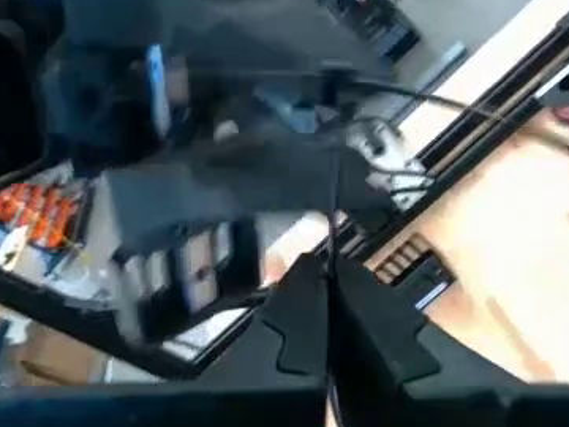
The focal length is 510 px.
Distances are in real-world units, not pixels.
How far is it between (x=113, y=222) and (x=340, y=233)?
59.8 centimetres

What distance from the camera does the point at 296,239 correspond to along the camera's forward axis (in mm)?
822

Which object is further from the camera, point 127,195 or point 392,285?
point 392,285

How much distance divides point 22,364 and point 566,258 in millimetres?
3529

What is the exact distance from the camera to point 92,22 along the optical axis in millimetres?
136

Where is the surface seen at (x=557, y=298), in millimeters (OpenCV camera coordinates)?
(252, 78, 468)

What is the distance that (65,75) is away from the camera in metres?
0.150

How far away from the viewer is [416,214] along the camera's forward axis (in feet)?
2.201

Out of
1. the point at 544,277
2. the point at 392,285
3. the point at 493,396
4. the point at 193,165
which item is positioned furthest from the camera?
the point at 392,285

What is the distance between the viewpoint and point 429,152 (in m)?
0.691

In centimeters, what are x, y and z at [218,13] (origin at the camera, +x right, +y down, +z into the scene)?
(-1.5, -4.7, 11.7)

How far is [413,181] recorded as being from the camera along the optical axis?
667mm

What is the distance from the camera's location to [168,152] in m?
0.148

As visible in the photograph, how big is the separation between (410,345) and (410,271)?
533 mm

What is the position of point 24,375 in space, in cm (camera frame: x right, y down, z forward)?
(-164.8, 102.5, 325.4)

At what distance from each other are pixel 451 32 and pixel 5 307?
265.4 cm

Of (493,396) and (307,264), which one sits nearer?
(493,396)

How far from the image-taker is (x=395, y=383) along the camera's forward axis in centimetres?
6.5

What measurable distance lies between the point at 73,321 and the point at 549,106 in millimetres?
636

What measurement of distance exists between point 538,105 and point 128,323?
1.924 ft

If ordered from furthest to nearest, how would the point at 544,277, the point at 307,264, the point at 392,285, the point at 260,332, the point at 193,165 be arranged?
the point at 392,285
the point at 544,277
the point at 193,165
the point at 307,264
the point at 260,332

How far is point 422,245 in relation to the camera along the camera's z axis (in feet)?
2.045
